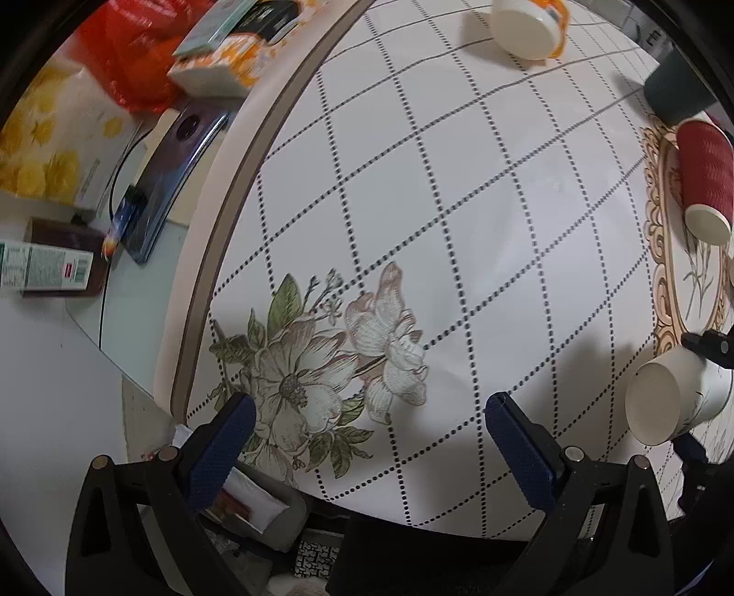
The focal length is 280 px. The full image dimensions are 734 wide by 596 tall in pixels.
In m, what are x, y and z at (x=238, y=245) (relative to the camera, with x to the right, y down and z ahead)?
(-0.090, -0.045, 0.176)

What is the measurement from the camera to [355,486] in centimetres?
16.8

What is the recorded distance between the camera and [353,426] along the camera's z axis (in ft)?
0.552

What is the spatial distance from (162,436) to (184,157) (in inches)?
23.91

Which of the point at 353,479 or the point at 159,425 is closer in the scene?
the point at 353,479

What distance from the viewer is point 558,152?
0.144m

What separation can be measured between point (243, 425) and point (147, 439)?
0.637 meters

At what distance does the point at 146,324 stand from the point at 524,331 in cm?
29.7

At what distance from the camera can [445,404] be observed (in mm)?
160

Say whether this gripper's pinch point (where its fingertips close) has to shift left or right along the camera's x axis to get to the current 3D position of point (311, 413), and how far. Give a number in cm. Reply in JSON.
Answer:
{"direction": "left", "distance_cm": 3.7}

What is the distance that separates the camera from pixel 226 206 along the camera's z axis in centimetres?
17.6

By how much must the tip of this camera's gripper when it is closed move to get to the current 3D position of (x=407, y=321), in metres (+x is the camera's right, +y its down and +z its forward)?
(0.023, -0.028, 0.032)

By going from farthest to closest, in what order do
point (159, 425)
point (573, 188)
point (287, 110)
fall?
1. point (159, 425)
2. point (287, 110)
3. point (573, 188)

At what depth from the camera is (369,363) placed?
0.166 m

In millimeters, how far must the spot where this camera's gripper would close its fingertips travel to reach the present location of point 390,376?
37

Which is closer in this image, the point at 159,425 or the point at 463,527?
the point at 463,527

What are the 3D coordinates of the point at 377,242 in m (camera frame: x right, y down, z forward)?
(0.005, -0.040, 0.163)

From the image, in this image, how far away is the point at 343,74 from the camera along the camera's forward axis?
6.40 inches

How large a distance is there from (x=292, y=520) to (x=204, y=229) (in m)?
0.613

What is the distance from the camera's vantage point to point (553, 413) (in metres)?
0.151

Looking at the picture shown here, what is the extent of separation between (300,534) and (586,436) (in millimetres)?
685

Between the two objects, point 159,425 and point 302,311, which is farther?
point 159,425

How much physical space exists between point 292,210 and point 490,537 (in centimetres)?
29.1

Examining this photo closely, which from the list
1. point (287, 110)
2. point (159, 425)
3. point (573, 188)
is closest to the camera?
point (573, 188)

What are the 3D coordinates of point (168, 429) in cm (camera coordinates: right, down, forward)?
(-45.9, 27.3, 48.0)

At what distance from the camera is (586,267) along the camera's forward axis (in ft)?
0.477

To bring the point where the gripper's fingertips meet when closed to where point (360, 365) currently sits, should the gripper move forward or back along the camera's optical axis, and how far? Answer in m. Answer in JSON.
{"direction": "forward", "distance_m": 0.036}
